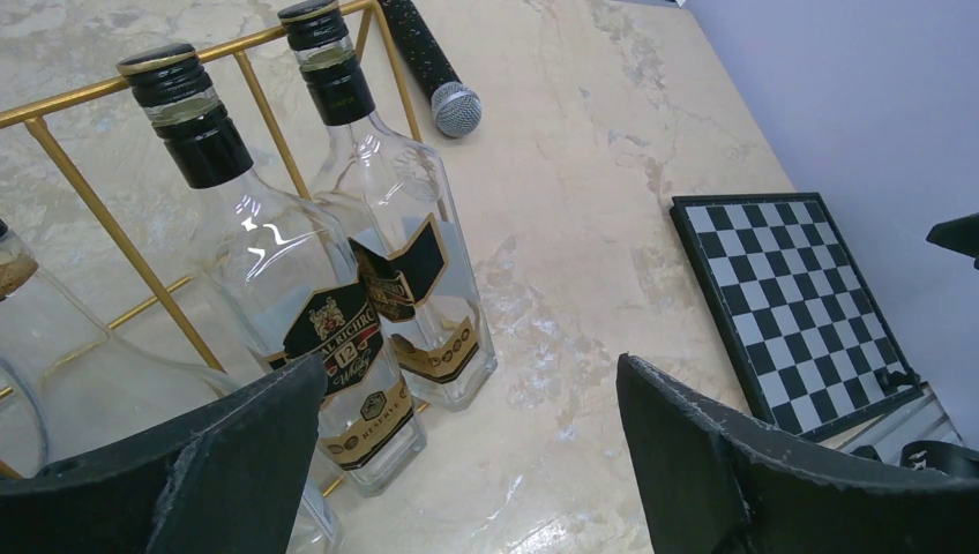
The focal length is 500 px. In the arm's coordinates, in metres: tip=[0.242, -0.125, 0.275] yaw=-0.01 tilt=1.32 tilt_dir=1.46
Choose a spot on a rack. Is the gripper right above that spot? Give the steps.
Rack: at (29, 114)
Where the gripper would land: (365, 445)
Error right in the image ≈ -0.156 m
Error up in the image ≈ 0.093 m
Image right, in the arm's axes = (cos(yaw), sin(yaw)) = (cos(-0.01), sin(-0.01)) = (1.000, -0.010)
Image up, in the arm's axes = (-sin(yaw), cos(yaw)) = (0.010, 1.000)
Move = error right × image right + error up × image up = -0.156 × (1.000, -0.010) + 0.093 × (0.010, 1.000) = (-0.155, 0.095) m
New position = tip + move = (0.242, -0.125) + (-0.155, 0.095) = (0.087, -0.030) m
Distance to move = √((-0.155)² + 0.095²) = 0.182 m
Lined up (within 0.02 m)? 0.182 ≥ 0.02, so no
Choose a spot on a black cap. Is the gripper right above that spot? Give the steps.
Black cap: at (164, 74)
Where the gripper would land: (365, 445)
Error right in the image ≈ -0.114 m
Error up in the image ≈ 0.112 m
Image right, in the arm's axes = (cos(yaw), sin(yaw)) = (cos(-0.01), sin(-0.01)) = (1.000, -0.010)
Image up, in the arm's axes = (-sin(yaw), cos(yaw)) = (0.010, 1.000)
Move = error right × image right + error up × image up = -0.114 × (1.000, -0.010) + 0.112 × (0.010, 1.000) = (-0.113, 0.113) m
New position = tip + move = (0.242, -0.125) + (-0.113, 0.113) = (0.129, -0.012) m
Distance to move = √((-0.113)² + 0.113²) = 0.160 m
Lined up (within 0.02 m)? 0.160 ≥ 0.02, so no
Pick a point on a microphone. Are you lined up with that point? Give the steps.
Microphone: at (457, 109)
Where the gripper would land: (365, 445)
Error right in the image ≈ 0.058 m
Error up in the image ≈ 0.328 m
Image right, in the arm's axes = (cos(yaw), sin(yaw)) = (cos(-0.01), sin(-0.01)) = (1.000, -0.010)
Image up, in the arm's axes = (-sin(yaw), cos(yaw)) = (0.010, 1.000)
Move = error right × image right + error up × image up = 0.058 × (1.000, -0.010) + 0.328 × (0.010, 1.000) = (0.061, 0.327) m
New position = tip + move = (0.242, -0.125) + (0.061, 0.327) = (0.303, 0.202) m
Distance to move = √(0.061² + 0.327²) = 0.333 m
Lined up (within 0.02 m)? 0.333 ≥ 0.02, so no
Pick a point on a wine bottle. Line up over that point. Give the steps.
Wine bottle: at (274, 259)
Where the gripper would land: (365, 445)
Error right in the image ≈ -0.066 m
Error up in the image ≈ 0.067 m
Image right, in the arm's axes = (cos(yaw), sin(yaw)) = (cos(-0.01), sin(-0.01)) = (1.000, -0.010)
Image up, in the arm's axes = (-sin(yaw), cos(yaw)) = (0.010, 1.000)
Move = error right × image right + error up × image up = -0.066 × (1.000, -0.010) + 0.067 × (0.010, 1.000) = (-0.065, 0.068) m
New position = tip + move = (0.242, -0.125) + (-0.065, 0.068) = (0.177, -0.057) m
Distance to move = √((-0.065)² + 0.068²) = 0.094 m
Lined up before the move (within 0.02 m)? 0.094 ≥ 0.02, so no
